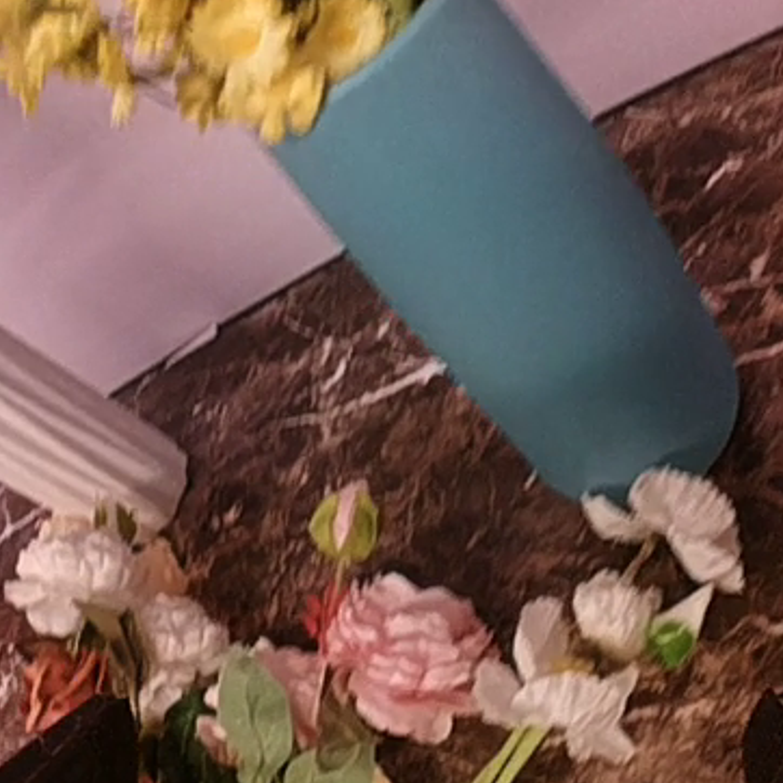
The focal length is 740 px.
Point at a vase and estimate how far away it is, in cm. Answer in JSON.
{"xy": [470, 187], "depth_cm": 17.7}
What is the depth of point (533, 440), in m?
0.26
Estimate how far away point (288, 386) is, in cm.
46.8
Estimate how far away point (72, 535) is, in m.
0.33
